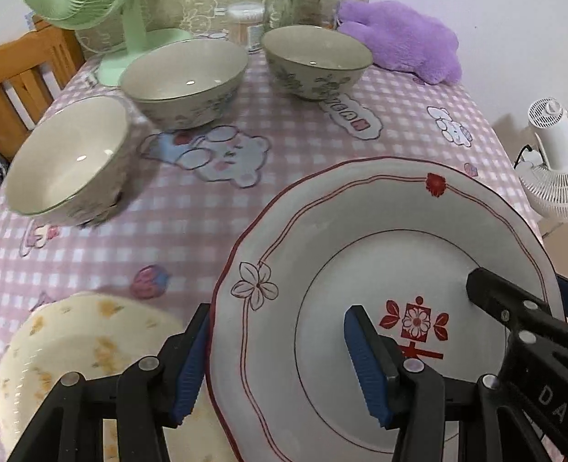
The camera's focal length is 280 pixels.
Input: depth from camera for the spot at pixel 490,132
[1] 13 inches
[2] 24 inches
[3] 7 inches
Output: 1
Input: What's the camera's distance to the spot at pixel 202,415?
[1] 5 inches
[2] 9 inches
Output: 1
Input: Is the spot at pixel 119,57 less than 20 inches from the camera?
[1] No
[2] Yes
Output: 2
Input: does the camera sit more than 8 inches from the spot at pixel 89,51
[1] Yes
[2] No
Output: 1
